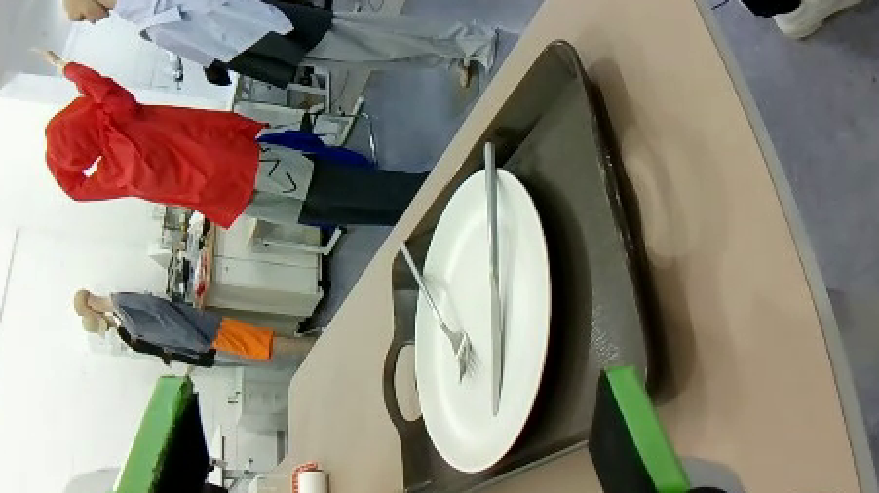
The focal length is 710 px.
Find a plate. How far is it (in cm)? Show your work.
Position in the image: (478, 308)
Endpoints: (483, 174), (483, 468)
Apparent size = 468 − 174 = 294 px
Real size ≈ 25.0 cm
Distance = focal length × real size / apparent size = 710 × 25.0 / 294 = 60.4 cm
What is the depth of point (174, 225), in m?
5.212
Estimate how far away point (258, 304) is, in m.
4.811
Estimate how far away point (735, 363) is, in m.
0.341
